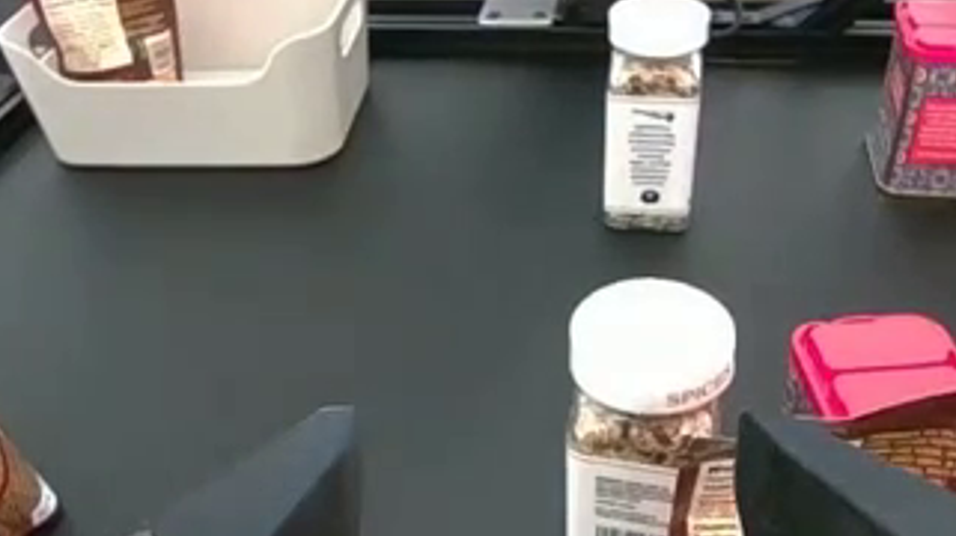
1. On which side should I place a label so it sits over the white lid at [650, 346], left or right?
Right
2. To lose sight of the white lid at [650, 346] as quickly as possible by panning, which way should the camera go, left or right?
Left
